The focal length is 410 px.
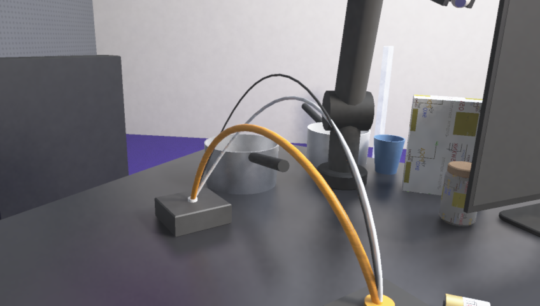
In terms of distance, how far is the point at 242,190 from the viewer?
0.883m

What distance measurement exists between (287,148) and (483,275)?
38.3 centimetres

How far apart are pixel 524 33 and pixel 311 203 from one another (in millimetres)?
471

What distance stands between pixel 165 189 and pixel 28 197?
0.958 metres

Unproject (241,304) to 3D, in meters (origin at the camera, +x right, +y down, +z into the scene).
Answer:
(-0.036, 0.193, 0.522)

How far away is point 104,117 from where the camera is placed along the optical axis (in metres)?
1.804

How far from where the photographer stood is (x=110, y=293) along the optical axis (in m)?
0.536

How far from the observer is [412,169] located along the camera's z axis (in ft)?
3.013

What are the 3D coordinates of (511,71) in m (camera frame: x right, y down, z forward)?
(0.351, -0.119, 0.597)

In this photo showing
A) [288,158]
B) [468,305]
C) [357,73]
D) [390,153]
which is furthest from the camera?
[288,158]

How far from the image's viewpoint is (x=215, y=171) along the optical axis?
0.889 metres

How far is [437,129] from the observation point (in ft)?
2.894

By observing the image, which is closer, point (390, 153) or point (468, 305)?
point (468, 305)

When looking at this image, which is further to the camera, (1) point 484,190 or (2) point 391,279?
(1) point 484,190

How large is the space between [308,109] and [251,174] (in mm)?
484

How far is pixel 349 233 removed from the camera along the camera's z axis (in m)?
0.394

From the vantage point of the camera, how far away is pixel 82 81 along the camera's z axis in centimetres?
168.1
